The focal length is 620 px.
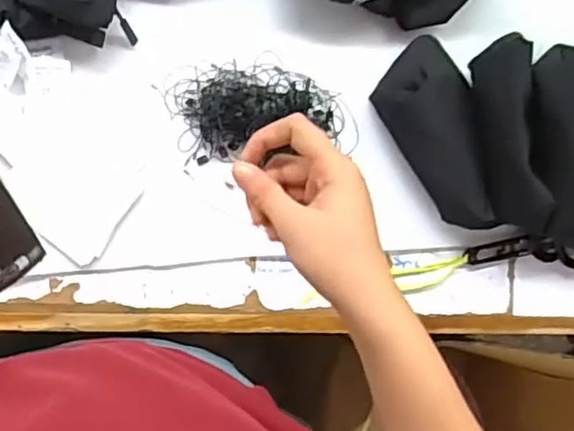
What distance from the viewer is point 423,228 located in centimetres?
64.2

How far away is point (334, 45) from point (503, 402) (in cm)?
97.2

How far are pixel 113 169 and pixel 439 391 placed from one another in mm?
337

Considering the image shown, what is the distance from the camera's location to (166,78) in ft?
1.873

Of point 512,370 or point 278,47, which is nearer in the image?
point 278,47

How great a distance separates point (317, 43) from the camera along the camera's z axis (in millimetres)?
620

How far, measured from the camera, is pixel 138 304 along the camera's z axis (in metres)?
0.551

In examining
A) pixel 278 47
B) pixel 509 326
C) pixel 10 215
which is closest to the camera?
pixel 10 215

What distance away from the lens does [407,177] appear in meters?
0.636

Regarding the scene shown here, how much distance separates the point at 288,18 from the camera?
613mm

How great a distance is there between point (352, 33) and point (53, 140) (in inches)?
12.04

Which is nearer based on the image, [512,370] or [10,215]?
[10,215]

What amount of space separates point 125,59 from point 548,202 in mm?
398

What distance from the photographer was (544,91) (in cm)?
61.3

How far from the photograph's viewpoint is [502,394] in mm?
1338

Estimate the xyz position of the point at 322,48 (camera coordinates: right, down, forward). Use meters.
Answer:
(0.029, -0.158, 0.620)

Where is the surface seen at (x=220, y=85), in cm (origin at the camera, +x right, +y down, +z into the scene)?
(-6.6, -12.0, 58.1)

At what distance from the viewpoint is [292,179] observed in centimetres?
40.6

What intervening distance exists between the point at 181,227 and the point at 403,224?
0.734 ft

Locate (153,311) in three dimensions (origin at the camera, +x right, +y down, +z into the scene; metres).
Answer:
(-0.126, 0.089, 0.554)

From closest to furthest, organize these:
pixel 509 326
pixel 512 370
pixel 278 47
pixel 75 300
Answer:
1. pixel 75 300
2. pixel 278 47
3. pixel 509 326
4. pixel 512 370

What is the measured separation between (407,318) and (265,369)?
0.937 meters
